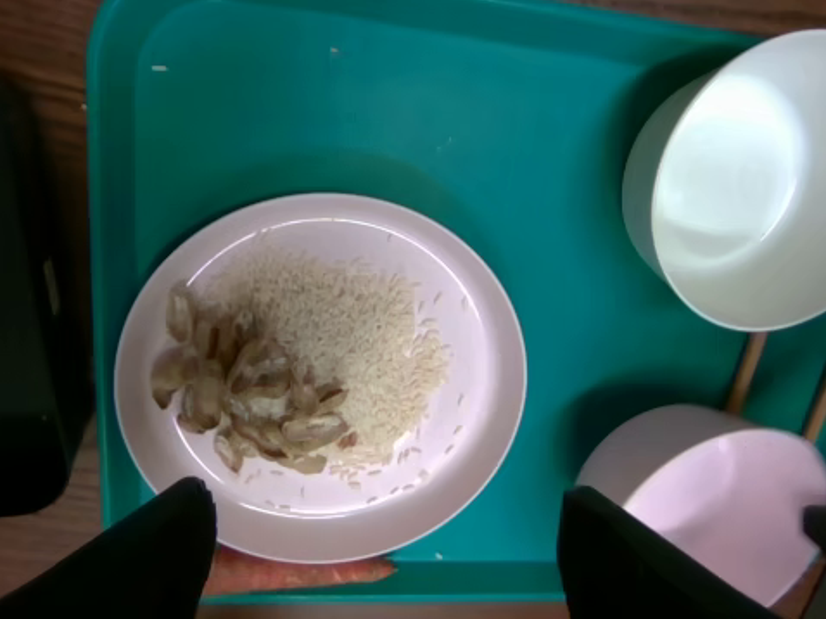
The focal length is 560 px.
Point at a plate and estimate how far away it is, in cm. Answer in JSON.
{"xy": [296, 517], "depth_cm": 29.1}
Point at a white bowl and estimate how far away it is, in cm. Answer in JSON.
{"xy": [776, 163], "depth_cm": 26.3}
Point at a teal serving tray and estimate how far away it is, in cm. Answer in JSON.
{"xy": [453, 106], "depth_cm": 24.1}
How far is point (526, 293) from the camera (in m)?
0.273
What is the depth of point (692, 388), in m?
0.303
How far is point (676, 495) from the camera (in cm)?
27.2
